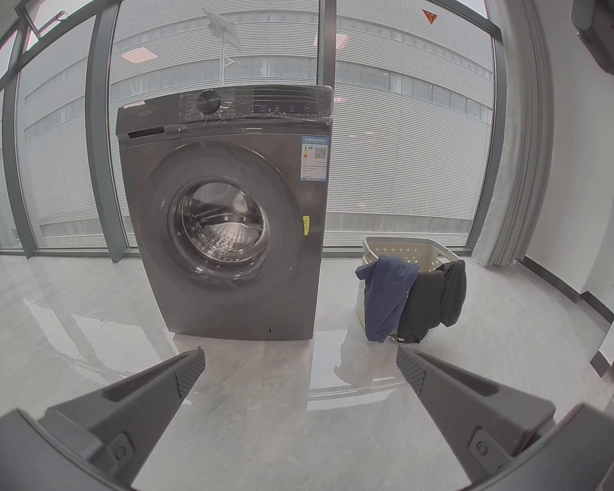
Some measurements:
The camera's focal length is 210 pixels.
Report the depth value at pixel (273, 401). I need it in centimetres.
53.4 cm

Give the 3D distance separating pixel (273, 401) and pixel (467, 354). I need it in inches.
31.4 in

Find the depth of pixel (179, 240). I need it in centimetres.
55.4 cm

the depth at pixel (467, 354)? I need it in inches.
26.8 in

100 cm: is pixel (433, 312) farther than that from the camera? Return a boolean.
false

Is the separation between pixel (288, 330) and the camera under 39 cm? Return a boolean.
false

